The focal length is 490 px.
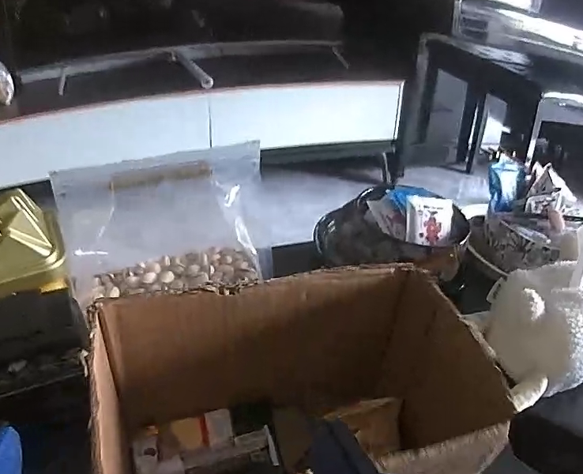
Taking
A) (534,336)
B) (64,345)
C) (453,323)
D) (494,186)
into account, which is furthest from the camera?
(494,186)

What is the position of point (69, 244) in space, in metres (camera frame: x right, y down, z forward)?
(-0.213, 0.004, 0.434)

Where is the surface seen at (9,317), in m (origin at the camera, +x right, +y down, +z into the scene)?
(-0.238, 0.065, 0.359)

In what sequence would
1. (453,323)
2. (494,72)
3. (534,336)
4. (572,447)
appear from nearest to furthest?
(572,447)
(453,323)
(534,336)
(494,72)

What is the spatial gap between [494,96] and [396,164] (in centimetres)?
52.8

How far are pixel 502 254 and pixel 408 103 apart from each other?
43.89 inches

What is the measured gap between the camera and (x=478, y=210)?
0.715m

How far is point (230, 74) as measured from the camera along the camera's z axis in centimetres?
144.7

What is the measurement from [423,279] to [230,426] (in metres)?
0.189

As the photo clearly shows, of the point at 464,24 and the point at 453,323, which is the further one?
the point at 464,24

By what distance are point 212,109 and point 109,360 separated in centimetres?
114.0

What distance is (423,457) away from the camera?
217 millimetres

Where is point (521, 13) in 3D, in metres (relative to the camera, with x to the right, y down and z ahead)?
(0.837, -0.773, 1.424)

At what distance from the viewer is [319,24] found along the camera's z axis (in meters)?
1.661

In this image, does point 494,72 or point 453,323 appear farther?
point 494,72

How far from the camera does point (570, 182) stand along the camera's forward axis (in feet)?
7.063

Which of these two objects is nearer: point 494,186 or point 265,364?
point 265,364

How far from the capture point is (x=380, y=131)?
1.627 meters

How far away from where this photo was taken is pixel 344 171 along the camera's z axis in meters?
1.741

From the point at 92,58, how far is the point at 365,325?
1399mm

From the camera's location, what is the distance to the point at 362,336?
0.377 m

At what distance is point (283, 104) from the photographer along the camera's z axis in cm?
143.4

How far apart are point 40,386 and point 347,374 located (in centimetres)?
25.6
